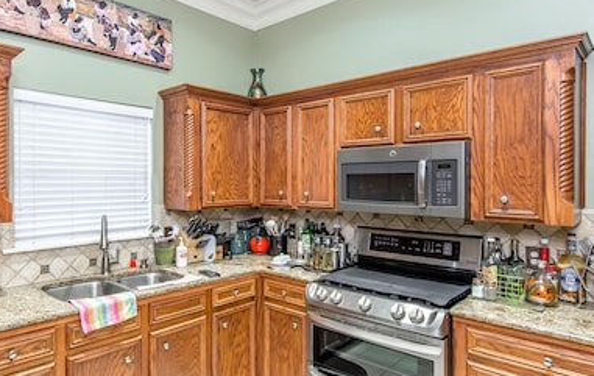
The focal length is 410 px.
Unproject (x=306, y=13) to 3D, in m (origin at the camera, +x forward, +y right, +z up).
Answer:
(3.65, 0.05, 1.53)

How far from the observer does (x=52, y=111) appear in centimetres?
246

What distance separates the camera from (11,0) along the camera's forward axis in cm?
223

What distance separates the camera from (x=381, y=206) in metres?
2.72

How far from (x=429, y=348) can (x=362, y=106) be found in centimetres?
156

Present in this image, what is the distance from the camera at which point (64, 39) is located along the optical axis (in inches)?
97.3

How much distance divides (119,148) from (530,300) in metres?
2.72

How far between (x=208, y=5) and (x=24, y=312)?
281cm

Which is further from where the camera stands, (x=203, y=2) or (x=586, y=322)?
(x=203, y=2)

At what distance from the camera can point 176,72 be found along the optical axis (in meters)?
3.24

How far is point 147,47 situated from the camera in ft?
9.75

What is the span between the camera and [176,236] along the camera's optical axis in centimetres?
304

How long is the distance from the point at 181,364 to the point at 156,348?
0.24m

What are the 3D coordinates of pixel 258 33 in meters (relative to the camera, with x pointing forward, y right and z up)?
(4.00, -0.41, 1.51)

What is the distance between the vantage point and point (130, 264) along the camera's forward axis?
2.79 metres

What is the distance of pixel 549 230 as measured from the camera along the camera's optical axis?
2.51 metres

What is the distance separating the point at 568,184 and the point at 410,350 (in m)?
1.15

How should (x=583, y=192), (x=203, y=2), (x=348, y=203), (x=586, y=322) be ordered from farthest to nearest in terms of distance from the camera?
(x=203, y=2) → (x=348, y=203) → (x=583, y=192) → (x=586, y=322)

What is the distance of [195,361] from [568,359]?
1.96m

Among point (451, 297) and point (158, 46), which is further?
point (158, 46)

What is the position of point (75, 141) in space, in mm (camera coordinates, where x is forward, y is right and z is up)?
(2583, -1518, 319)

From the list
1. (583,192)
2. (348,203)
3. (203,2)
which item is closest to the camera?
(583,192)

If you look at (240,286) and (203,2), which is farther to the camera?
(203,2)
